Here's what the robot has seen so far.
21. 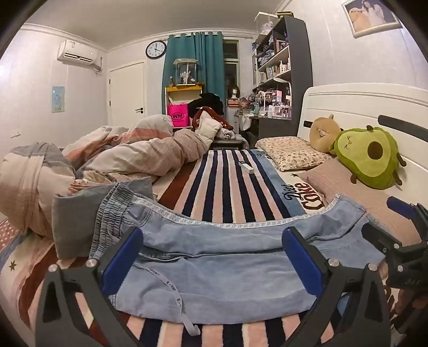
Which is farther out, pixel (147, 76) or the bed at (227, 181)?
Pixel (147, 76)
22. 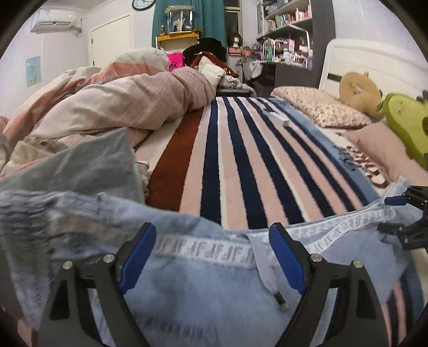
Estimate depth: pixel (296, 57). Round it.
114 cm
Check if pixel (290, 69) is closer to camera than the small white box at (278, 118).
No
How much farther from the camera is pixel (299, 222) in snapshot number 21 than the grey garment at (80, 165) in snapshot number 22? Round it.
32 cm
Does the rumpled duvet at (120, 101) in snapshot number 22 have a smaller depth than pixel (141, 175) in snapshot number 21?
Yes
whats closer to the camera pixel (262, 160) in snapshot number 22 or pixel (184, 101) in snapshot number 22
Pixel (262, 160) in snapshot number 22
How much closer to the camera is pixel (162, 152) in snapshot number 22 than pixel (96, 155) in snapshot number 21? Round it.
16 cm
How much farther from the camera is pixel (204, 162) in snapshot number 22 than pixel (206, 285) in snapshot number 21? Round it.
8 cm
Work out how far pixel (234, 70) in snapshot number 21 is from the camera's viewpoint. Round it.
254 cm
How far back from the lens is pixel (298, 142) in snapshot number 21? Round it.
119 cm
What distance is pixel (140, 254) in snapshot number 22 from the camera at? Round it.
8 cm
